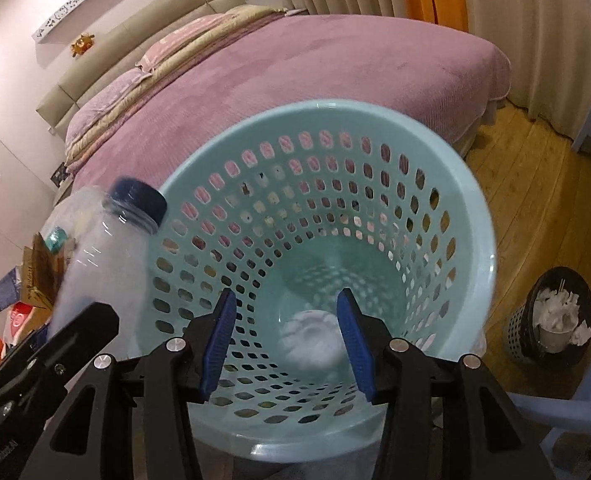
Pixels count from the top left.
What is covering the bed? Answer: A pink bedspread is on the bed.
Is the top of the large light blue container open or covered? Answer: Open
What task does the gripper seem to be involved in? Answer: Putting items into or taking them out of a basket
Let me know the depth of pixel (219, 252). Use mm. Answer: approximately 254 mm
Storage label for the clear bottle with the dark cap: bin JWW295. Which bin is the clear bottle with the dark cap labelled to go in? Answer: It is labelled to go in bin JWW295.
Depth order question: does pixel (151, 321) come after pixel (77, 199) going away from the camera? Answer: no
pixel (477, 325) or the light blue perforated basket at (448, 197) nearer to camera Answer: pixel (477, 325)
